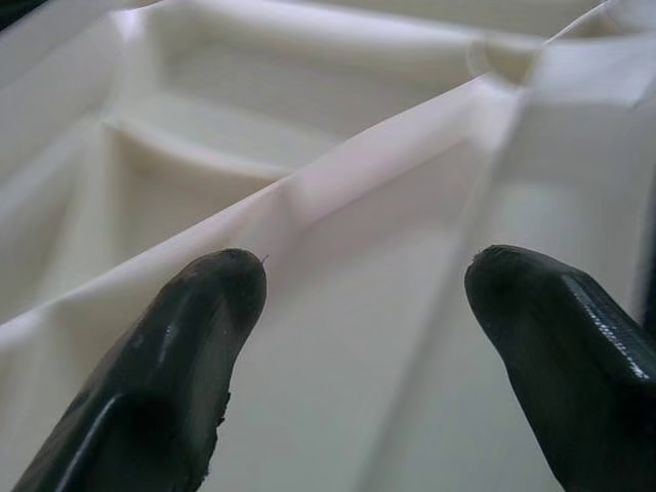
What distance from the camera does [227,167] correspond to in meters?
0.168

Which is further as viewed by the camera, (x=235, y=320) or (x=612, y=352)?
(x=235, y=320)

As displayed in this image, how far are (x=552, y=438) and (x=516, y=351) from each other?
16 millimetres

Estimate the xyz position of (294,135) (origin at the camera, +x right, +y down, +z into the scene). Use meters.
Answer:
(-0.016, -0.047, 0.177)

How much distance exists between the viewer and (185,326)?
0.207ft

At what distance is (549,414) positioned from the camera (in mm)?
70

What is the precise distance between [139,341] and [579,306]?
0.067 metres

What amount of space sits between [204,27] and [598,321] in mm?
240

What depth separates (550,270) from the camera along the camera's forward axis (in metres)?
0.073

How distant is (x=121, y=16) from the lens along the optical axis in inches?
8.95

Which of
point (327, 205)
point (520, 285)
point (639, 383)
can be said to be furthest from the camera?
point (327, 205)

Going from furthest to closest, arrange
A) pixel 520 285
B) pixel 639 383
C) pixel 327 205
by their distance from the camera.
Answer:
pixel 327 205 > pixel 520 285 > pixel 639 383

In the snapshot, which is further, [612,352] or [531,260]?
[531,260]

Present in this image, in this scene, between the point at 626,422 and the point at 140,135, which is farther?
the point at 140,135

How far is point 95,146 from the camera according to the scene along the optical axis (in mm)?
187

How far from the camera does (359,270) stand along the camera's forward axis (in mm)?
136

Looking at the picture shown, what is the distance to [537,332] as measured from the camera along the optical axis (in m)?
0.073

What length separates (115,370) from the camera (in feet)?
0.187

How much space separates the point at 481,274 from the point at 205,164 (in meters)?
0.122

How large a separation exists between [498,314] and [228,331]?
0.055 m

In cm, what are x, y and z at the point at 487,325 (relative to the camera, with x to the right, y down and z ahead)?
(3.4, 1.7, 9.1)

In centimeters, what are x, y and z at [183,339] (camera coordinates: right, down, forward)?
(-2.2, 1.4, 6.1)

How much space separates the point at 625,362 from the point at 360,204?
0.353ft
